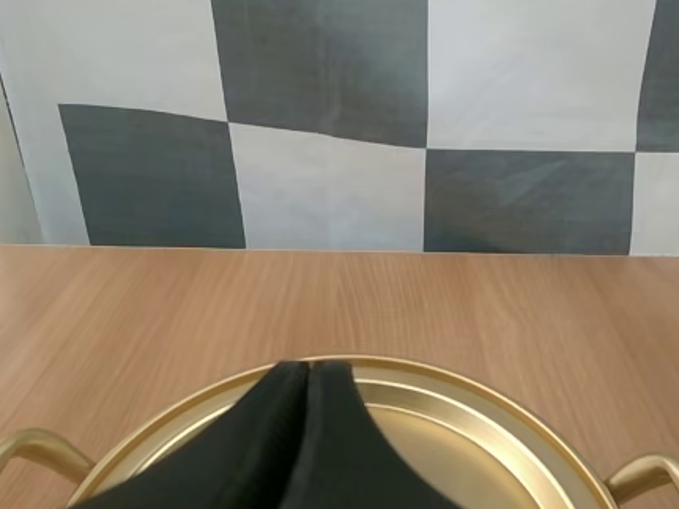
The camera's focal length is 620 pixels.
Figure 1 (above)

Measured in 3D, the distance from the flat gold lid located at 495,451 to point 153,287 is 286 millimetres.
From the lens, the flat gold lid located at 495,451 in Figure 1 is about 218 millimetres away.
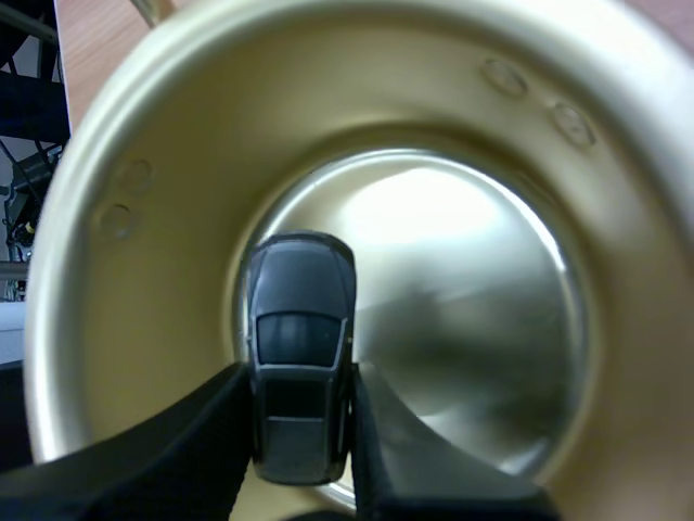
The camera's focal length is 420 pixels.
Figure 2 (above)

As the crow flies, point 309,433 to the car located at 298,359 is 20 millimetres.
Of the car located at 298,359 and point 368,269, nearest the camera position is the car located at 298,359.
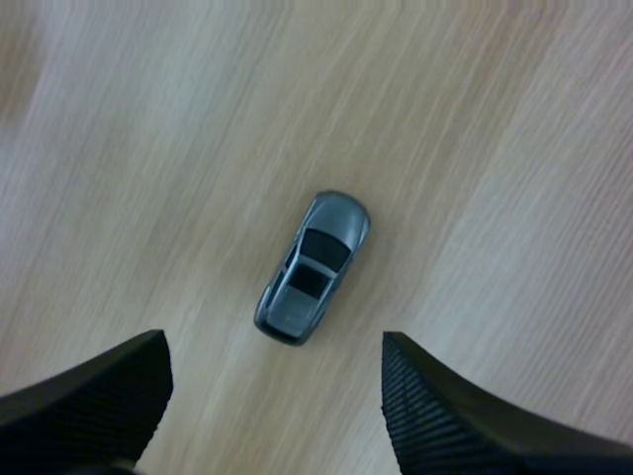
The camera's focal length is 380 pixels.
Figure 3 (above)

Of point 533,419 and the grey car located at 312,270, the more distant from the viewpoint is the grey car located at 312,270.
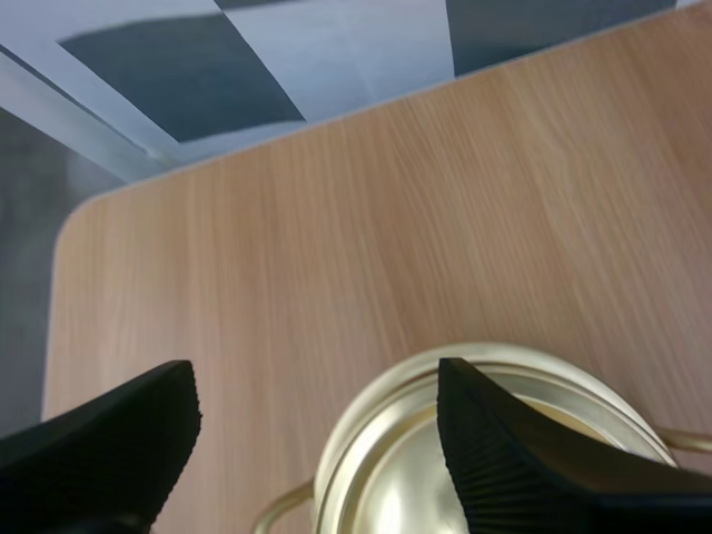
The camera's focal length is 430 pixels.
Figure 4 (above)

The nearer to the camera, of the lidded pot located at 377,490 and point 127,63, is the lidded pot located at 377,490.
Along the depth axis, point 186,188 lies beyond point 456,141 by 57 millimetres.
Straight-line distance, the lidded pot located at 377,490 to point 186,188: 295 millimetres.
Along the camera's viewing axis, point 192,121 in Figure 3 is 165 millimetres out.
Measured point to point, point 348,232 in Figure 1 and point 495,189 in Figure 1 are 118 millimetres apart.
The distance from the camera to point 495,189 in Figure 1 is 453 millimetres.
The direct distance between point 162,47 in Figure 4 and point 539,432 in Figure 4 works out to 391 millimetres.
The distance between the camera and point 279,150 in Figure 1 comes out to 475 millimetres.
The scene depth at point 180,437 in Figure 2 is 72 millimetres.
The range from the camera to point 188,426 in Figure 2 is 76 millimetres.
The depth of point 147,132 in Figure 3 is 166 millimetres.
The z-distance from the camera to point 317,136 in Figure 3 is 165 millimetres.
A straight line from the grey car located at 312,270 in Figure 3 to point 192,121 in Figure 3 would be 82 millimetres long.
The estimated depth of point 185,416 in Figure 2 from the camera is 81 millimetres.
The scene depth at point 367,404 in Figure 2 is 90 millimetres.
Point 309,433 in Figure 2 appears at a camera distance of 104 millimetres.
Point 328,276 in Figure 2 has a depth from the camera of 98 millimetres.
